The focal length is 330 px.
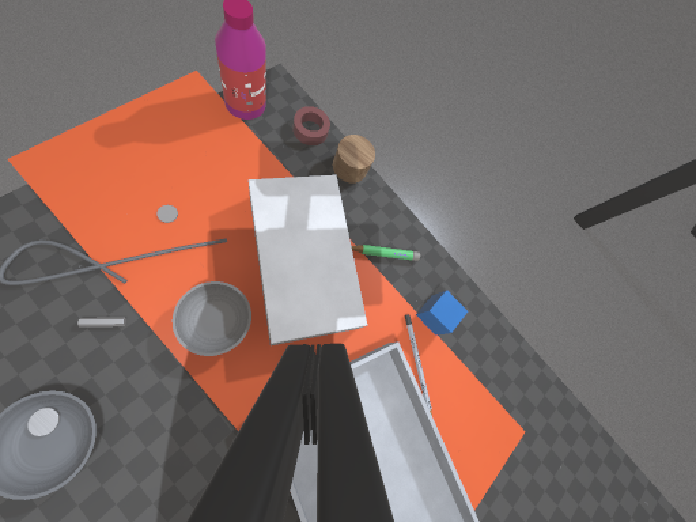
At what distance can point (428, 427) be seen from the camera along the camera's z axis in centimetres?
38.5

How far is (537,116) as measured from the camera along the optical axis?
160.8 cm

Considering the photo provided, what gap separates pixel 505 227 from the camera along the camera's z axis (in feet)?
4.507

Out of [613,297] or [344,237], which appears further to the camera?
[613,297]

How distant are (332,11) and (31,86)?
1174 millimetres

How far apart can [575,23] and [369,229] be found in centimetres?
231.6

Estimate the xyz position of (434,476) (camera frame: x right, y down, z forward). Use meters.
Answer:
(0.101, 0.253, 0.391)

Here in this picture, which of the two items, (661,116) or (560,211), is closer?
(560,211)

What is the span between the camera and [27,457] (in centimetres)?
31.3

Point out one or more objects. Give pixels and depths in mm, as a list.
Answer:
- box (305, 258): 382 mm
- bowl (211, 318): 382 mm
- pencil (418, 362): 421 mm
- tray (397, 446): 391 mm
- marker (386, 252): 448 mm
- block (442, 313): 412 mm

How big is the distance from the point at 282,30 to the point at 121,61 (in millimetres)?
622

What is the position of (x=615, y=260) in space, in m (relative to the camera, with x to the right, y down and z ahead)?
(1.176, -0.003, 1.465)

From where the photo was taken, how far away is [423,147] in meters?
1.391

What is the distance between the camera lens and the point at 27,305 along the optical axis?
0.349 m

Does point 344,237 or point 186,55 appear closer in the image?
point 344,237

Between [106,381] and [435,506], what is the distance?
387 mm

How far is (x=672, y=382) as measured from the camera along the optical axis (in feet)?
4.436

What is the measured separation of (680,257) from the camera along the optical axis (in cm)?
156.5
